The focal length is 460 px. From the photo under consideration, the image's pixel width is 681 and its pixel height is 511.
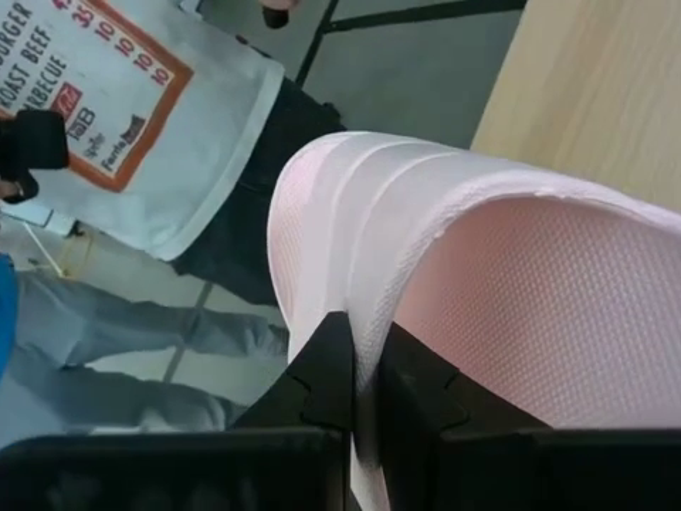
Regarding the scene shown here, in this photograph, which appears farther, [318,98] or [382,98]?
[318,98]

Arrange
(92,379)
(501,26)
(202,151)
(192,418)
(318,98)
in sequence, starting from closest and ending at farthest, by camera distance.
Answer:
(202,151) < (92,379) < (192,418) < (501,26) < (318,98)

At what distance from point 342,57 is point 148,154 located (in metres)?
1.518

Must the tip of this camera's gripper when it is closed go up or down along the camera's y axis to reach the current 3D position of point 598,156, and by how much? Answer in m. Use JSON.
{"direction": "up", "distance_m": 0.067}

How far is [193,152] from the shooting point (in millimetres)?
699

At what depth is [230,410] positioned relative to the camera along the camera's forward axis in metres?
1.329

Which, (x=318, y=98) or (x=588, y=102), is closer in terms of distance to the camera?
(x=588, y=102)

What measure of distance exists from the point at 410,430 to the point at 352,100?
6.198ft

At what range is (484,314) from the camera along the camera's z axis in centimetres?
14.5

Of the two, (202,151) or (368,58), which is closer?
(202,151)

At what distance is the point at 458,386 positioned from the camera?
2.72 inches

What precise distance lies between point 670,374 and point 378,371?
3.80 inches

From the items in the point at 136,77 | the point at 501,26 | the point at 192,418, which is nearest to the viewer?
the point at 136,77

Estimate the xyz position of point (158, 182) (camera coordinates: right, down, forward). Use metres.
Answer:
(-0.277, -0.111, 0.688)

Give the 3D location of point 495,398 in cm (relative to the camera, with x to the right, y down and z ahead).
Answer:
(2.2, 2.0, 6.6)

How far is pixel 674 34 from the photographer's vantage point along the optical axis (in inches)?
9.07

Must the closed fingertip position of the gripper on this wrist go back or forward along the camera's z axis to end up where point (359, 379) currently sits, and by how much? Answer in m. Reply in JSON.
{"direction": "back", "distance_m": 0.020}

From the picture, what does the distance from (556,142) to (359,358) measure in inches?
8.34

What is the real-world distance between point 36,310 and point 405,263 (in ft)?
3.397

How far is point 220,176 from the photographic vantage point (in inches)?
28.37

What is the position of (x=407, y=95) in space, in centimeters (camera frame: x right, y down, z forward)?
(23.8, -56.9, 164.5)

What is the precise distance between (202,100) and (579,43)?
1.827 ft

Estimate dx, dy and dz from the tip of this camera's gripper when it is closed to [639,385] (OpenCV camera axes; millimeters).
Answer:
(78, 19, 22)

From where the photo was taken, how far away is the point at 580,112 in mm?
247

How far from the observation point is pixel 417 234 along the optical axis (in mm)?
85

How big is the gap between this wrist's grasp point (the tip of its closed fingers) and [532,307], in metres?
0.059

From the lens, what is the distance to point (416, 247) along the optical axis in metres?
0.085
